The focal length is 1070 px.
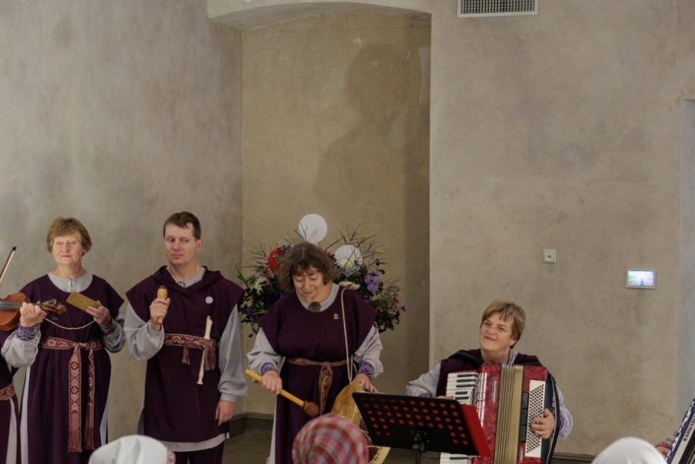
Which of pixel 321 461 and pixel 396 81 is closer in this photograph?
pixel 321 461

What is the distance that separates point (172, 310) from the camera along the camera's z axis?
17.1 ft

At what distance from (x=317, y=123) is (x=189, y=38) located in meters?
1.14

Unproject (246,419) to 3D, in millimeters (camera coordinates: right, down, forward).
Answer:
(-773, 1436, 8184)

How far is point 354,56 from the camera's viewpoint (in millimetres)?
8004

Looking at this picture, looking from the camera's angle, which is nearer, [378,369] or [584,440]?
[378,369]

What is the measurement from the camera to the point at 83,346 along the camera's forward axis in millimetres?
5113

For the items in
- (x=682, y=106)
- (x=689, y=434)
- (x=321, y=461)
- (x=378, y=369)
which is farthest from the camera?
(x=682, y=106)

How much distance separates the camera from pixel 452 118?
23.1ft

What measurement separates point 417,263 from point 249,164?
1.53 meters

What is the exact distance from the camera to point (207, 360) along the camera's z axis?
17.1ft

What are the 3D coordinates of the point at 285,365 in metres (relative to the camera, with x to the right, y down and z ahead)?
(-0.30, 0.64, 5.11)

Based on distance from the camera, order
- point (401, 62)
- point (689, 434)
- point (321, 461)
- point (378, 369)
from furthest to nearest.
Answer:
point (401, 62) > point (378, 369) > point (689, 434) > point (321, 461)

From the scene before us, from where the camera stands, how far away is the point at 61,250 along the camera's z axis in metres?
5.06

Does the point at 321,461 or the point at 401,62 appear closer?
the point at 321,461

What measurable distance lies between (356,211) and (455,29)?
64.9 inches

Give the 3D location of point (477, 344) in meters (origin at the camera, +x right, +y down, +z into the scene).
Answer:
(0.84, 0.73, 6.80)

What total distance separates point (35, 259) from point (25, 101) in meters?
0.88

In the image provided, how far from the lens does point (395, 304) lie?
690cm

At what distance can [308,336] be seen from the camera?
501cm

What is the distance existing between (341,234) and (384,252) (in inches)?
13.9

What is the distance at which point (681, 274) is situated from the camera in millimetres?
6532

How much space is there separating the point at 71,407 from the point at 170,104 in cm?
284
